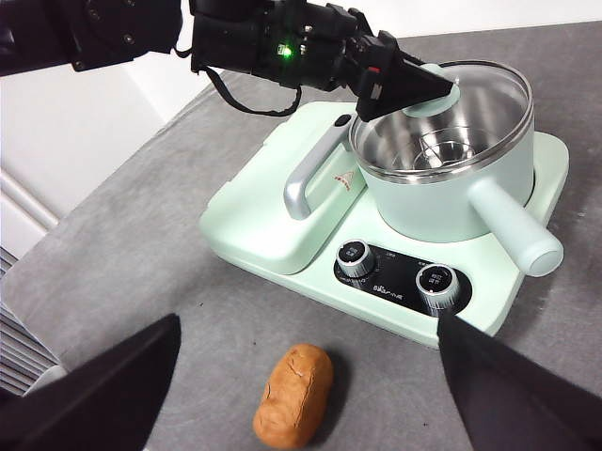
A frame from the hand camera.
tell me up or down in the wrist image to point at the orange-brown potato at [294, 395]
The gripper should go down.

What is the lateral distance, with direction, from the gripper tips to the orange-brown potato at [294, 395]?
I'd say 1.2 cm to the left.

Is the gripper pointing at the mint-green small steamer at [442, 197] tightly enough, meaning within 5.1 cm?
no

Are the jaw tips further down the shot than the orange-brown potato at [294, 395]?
No.

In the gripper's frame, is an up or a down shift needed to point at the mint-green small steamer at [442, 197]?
Go down.

